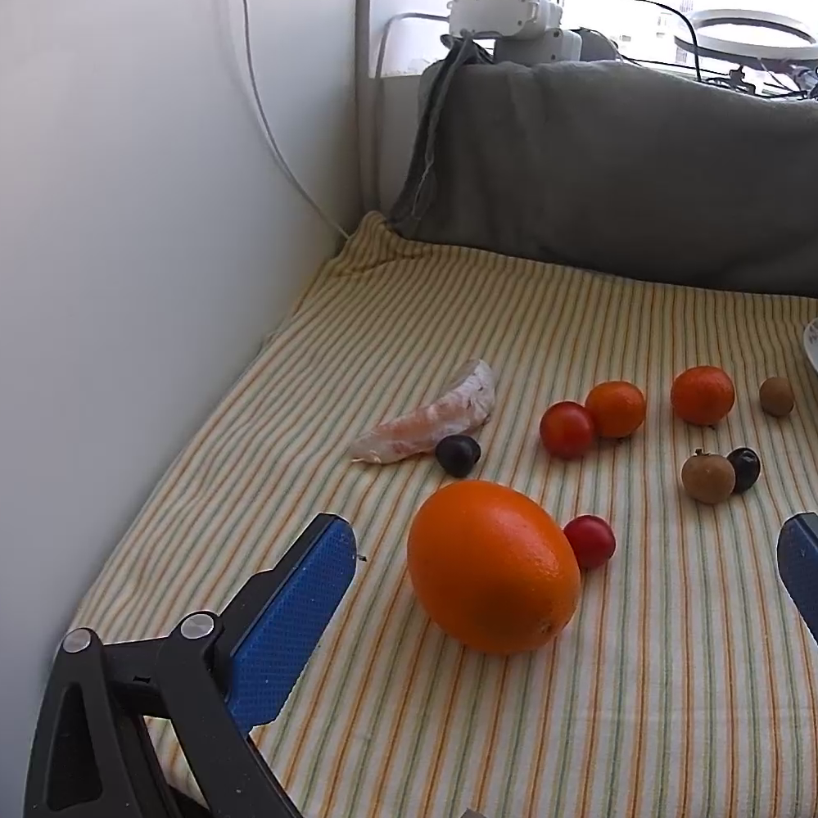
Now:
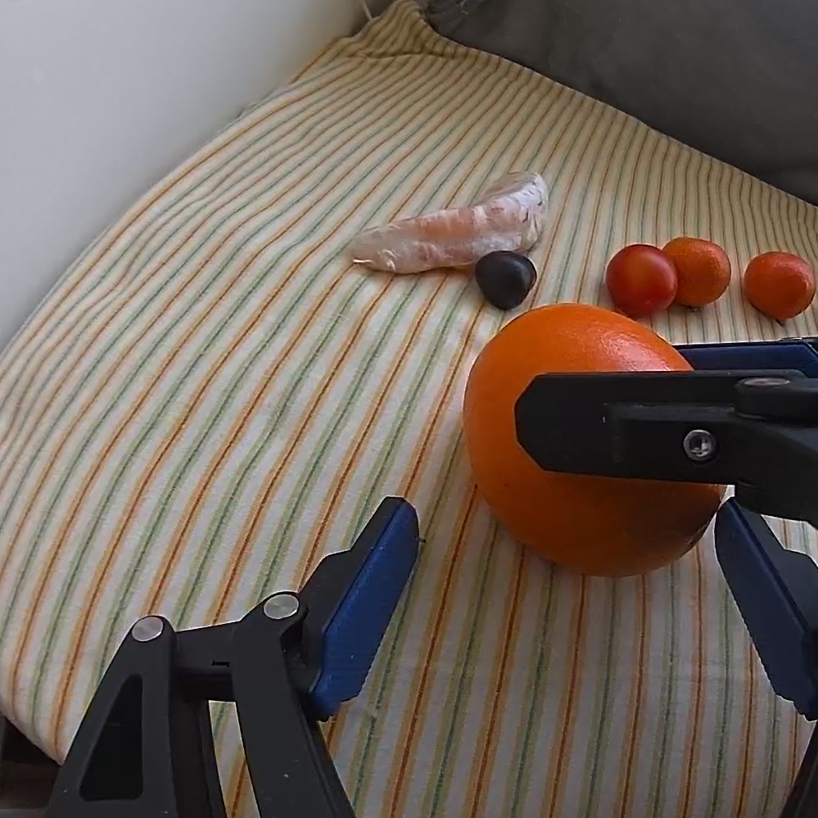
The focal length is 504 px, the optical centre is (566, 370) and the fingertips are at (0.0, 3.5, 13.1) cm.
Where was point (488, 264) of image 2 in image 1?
[442, 447]
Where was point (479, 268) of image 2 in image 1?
[437, 451]
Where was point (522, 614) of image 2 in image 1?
[462, 682]
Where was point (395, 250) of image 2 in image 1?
[377, 450]
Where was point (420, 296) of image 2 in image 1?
[400, 479]
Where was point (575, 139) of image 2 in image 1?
[527, 308]
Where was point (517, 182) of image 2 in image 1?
[464, 374]
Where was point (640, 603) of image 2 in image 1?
[549, 670]
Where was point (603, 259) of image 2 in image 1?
[540, 417]
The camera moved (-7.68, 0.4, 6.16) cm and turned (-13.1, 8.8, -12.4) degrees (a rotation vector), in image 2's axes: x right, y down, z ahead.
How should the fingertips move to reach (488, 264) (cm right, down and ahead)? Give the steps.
Same point in image 1: (442, 447)
Lens distortion: small
Without the rotation = (442, 447) rotated by (13.1, -8.8, 12.4) degrees = (355, 294)
Disparity in x = 355 - 488 = -133 px
Pixels from centre = 355 - 566 = -211 px
Depth = (focal length · move right - pixels from centre · move ahead) / disparity = (504 · (-7.68) - (-211) · 6.16) / (-133) = (-3870.72 - (-1299.76)) / (-133) = -2570.96 / (-133) = 19.3 cm
Right of the camera ≈ -3.1 cm
Down from the camera ≈ -4.2 cm
Offset = (right, down, depth) - fingertips = (-3.1, -4.2, 19.3) - (0.0, 3.5, 13.1) = (-3.1, -7.7, 6.2) cm
Would the fingertips close on that exact spot? no
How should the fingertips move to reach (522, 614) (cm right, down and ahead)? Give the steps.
Same point in image 1: (462, 682)
Lens distortion: too large to triangulate
Depth by eye ≈ 11.7 cm
Right of the camera ≈ -1.1 cm
Down from the camera ≈ 6.2 cm
Offset = (right, down, depth) - fingertips = (-1.1, 6.2, 11.7) - (0.0, 3.5, 13.1) = (-1.1, 2.7, -1.4) cm
Would the fingertips close on that exact spot? no
